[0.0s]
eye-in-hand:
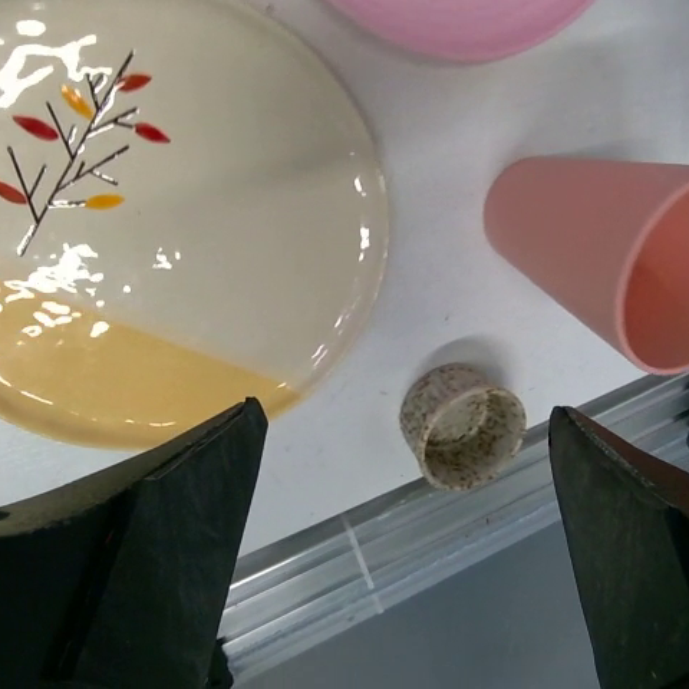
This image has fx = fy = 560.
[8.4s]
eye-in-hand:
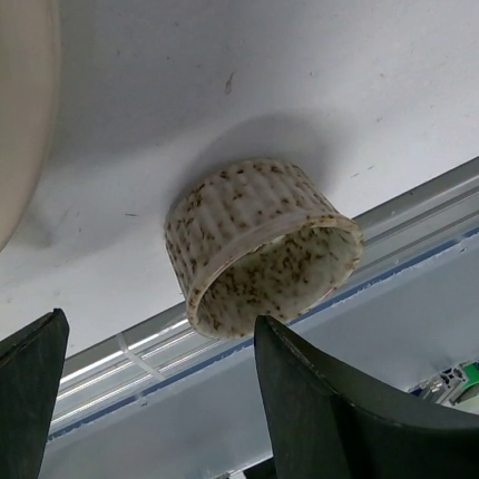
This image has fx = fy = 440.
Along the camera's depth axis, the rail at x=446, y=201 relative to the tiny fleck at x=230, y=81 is farther.
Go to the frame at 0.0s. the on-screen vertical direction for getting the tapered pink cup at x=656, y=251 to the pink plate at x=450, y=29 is up
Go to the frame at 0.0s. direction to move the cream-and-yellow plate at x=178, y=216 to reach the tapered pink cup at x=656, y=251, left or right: right
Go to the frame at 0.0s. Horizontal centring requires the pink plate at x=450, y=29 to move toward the left.
